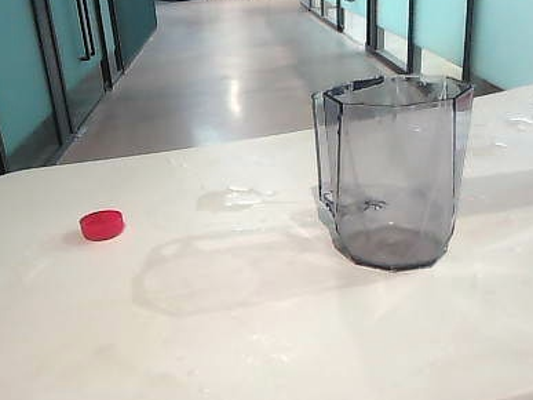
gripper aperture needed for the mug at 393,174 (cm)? roughly 8.5 cm
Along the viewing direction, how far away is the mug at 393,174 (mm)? roughly 350 mm
